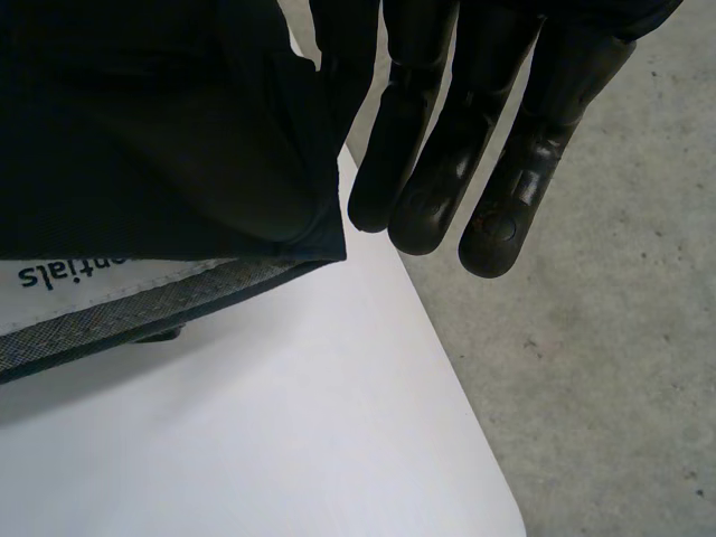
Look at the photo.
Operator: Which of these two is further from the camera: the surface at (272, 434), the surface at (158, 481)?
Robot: the surface at (272, 434)
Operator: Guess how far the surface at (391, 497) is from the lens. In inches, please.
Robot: 12.7 in
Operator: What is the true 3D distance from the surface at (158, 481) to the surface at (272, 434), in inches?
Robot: 2.9 in
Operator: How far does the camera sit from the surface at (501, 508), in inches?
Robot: 21.2 in
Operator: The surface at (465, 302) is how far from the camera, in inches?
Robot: 22.7 in
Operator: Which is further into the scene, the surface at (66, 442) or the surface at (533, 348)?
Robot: the surface at (533, 348)
